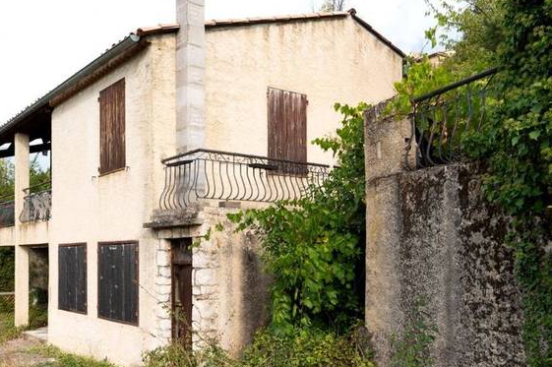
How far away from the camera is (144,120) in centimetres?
904

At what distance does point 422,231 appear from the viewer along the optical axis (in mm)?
5640

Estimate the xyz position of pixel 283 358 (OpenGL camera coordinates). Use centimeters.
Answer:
(7, -230, -657)

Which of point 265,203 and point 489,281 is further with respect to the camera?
point 265,203

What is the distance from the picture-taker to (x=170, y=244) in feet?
28.0

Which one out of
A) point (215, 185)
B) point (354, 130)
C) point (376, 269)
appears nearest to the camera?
point (376, 269)

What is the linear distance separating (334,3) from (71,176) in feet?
61.6

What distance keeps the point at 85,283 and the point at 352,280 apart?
618 cm

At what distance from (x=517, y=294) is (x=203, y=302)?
437cm

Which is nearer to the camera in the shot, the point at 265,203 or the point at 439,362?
the point at 439,362

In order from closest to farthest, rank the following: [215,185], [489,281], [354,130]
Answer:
[489,281] < [354,130] < [215,185]

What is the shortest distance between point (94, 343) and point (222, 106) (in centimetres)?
549

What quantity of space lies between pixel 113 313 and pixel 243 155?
4.06 metres

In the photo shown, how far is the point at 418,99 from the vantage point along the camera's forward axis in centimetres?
605

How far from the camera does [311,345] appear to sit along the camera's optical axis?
21.4ft

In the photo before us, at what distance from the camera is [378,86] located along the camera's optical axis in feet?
42.9

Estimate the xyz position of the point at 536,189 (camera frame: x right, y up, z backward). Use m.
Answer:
(1.91, -0.08, -4.43)

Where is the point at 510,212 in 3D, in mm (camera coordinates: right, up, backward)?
(1854, -271, -4716)

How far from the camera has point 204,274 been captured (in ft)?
25.5

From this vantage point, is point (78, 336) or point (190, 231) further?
point (78, 336)

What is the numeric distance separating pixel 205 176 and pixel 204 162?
23 centimetres

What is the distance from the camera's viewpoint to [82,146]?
10802mm

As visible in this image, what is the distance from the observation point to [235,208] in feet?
27.3
